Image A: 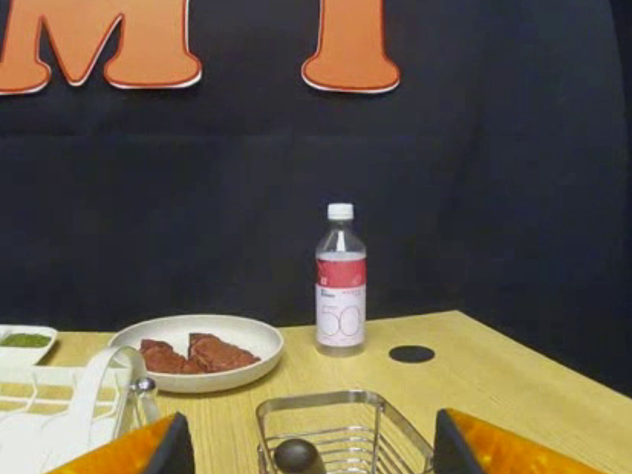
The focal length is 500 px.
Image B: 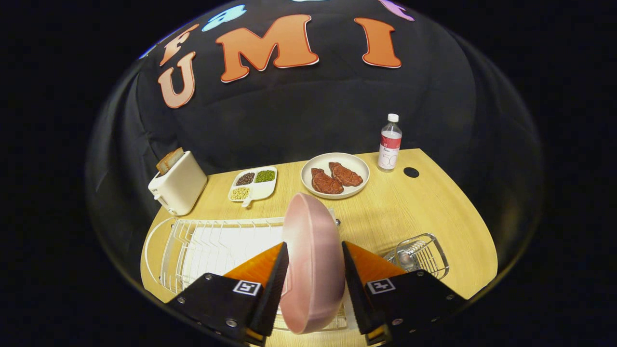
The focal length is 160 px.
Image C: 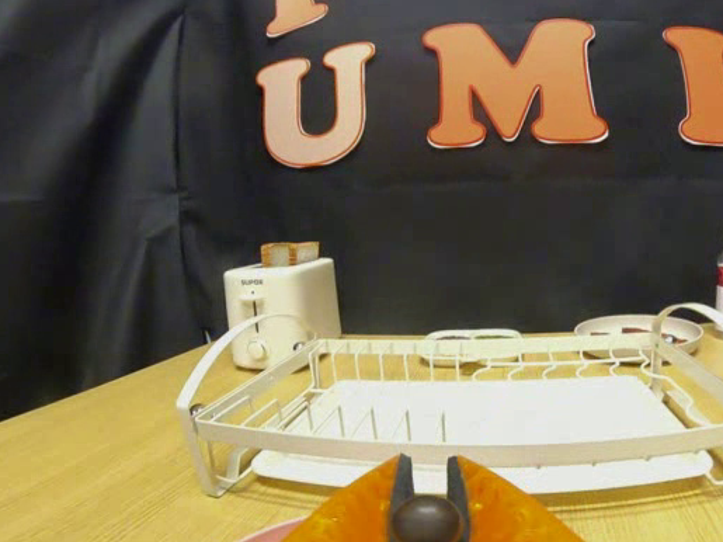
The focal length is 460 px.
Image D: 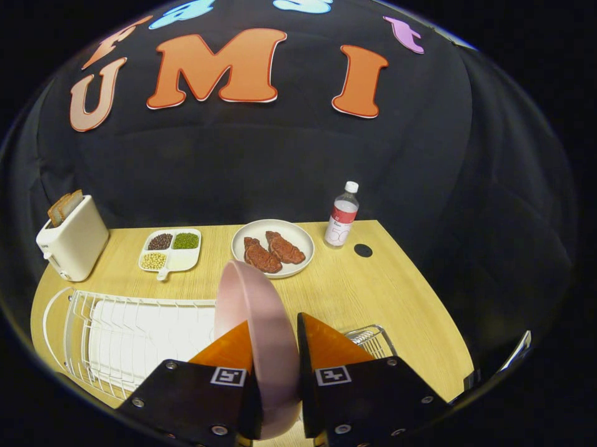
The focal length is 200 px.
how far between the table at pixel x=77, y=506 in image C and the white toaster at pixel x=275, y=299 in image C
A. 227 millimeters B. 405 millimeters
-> B. 405 millimeters
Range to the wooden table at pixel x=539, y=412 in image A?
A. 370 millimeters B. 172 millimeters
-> A. 370 millimeters
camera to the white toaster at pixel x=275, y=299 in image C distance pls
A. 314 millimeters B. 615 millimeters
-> B. 615 millimeters
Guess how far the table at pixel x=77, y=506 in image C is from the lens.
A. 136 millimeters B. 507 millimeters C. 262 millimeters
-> C. 262 millimeters
